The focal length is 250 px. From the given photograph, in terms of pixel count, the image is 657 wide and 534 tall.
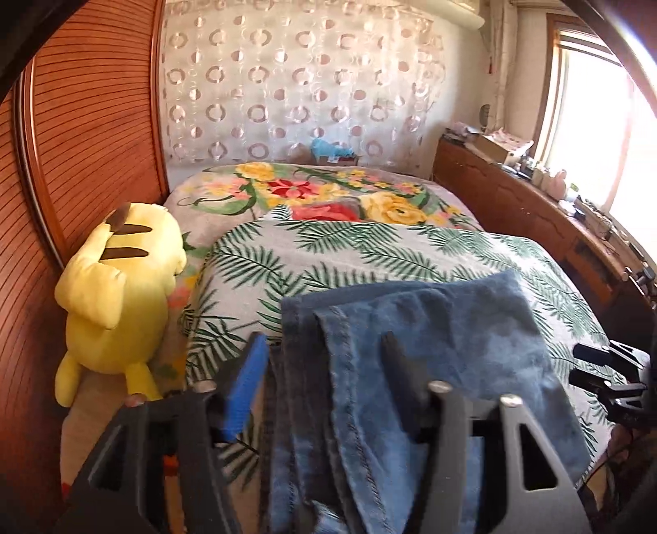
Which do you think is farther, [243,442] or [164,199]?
[164,199]

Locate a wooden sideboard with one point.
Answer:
[554,229]

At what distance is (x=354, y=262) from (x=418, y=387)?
9.33 inches

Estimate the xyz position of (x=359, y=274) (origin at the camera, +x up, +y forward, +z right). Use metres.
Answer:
(0.003, 0.288, 0.042)

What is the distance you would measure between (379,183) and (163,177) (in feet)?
3.366

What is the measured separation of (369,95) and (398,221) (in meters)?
1.276

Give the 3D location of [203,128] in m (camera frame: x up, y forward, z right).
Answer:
(1.090, 1.483, -0.873)

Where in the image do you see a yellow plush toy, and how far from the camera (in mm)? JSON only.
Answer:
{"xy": [119, 296], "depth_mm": 283}

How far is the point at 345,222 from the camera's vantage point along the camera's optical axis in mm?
363

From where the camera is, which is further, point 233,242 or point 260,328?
point 233,242

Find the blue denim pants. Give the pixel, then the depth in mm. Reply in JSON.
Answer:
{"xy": [431, 341], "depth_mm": 170}

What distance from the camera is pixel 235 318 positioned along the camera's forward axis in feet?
0.739

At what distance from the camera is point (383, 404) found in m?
0.136

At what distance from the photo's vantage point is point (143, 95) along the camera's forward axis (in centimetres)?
56.6

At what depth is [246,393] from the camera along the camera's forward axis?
0.079 metres

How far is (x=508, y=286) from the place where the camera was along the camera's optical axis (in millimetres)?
187

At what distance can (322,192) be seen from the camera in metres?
1.038

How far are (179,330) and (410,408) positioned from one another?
0.485m

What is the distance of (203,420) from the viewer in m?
0.058

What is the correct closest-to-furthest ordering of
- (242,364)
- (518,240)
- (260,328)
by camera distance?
(242,364), (260,328), (518,240)
